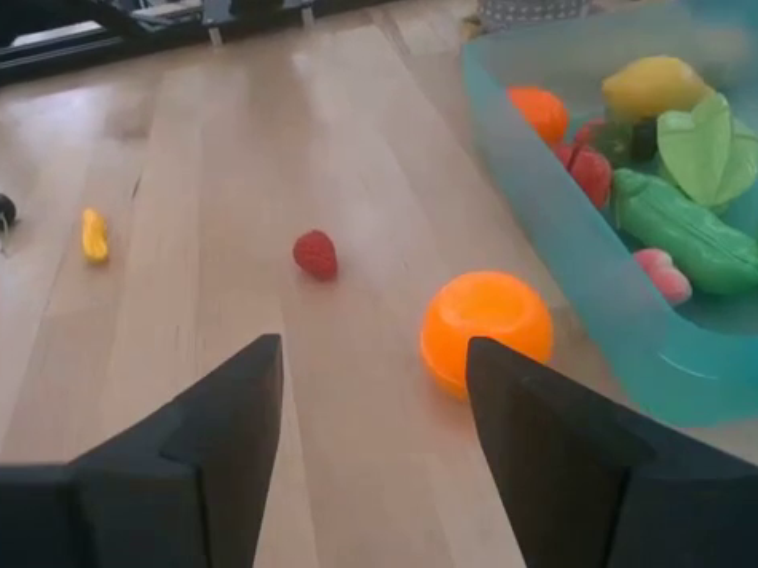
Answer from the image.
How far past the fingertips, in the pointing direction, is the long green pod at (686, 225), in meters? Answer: Estimated 0.139 m.
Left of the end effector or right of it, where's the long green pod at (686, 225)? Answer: Confirmed: right.
